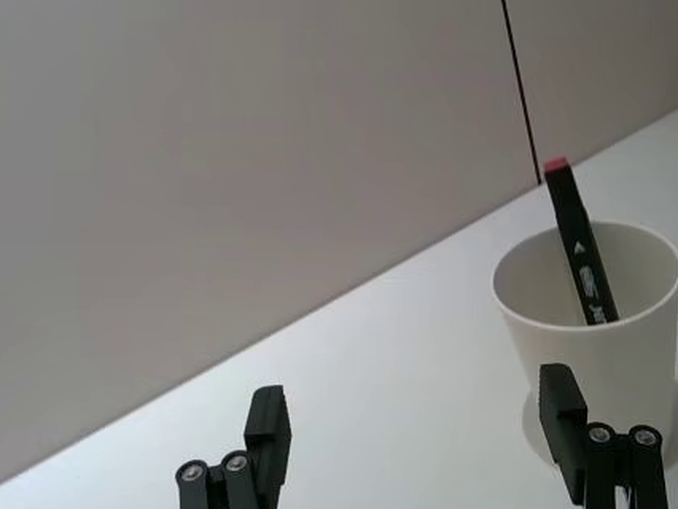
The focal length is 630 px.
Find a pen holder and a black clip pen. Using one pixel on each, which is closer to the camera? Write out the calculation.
Pen holder: pixel (619, 358), depth ≈ 25.7 cm
Black clip pen: pixel (570, 215), depth ≈ 30.6 cm
Depths: 25.7 < 30.6
Closer to the camera: pen holder
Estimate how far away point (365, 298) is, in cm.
50.9
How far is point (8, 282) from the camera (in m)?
0.399
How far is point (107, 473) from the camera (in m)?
0.402
